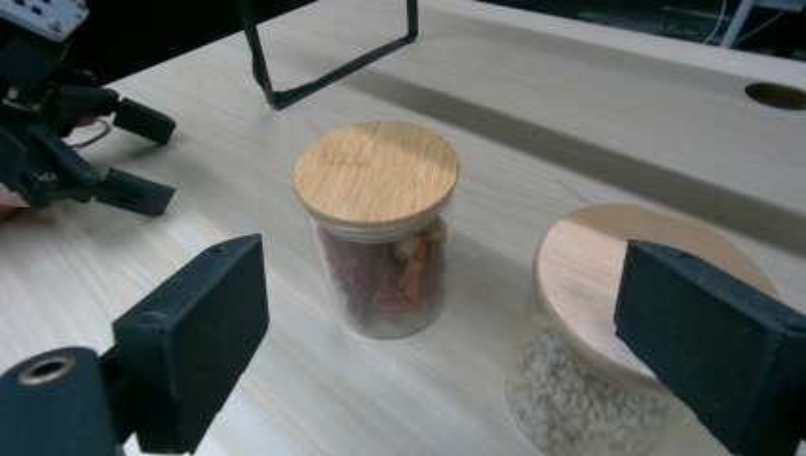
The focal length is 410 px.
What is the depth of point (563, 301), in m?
0.117
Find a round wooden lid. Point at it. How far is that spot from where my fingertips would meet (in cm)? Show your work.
Where the fingertips would meet: at (435, 251), depth ≈ 11.2 cm
Round wooden lid: at (377, 171), depth ≈ 16.5 cm
Forward = object depth - fingertip depth = 16.5 - 11.2 = 5.3 cm
Right of the fingertips ≈ -1.9 cm
Down from the fingertips ≈ -2.9 cm
Total distance = √(forward² + right² + down²) = √(5.3² + (-1.9)² + (-2.9)²) = 6.3 cm
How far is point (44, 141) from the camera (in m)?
0.235
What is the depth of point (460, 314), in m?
0.215
